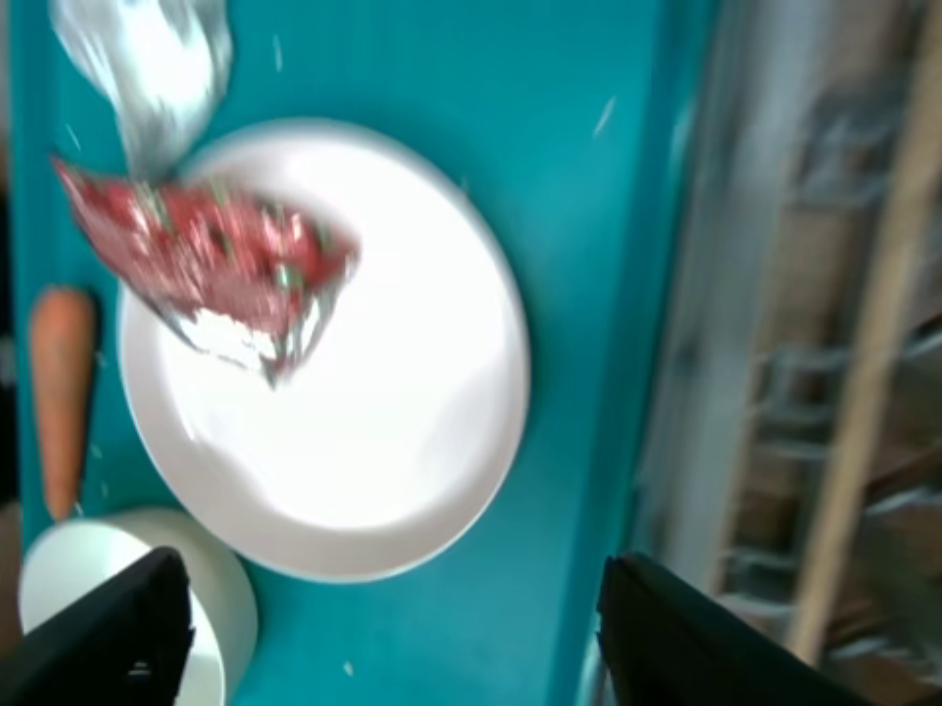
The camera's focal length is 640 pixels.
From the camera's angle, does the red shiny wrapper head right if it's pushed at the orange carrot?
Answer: No.
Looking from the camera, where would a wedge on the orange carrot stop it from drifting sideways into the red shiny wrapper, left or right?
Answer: Right.
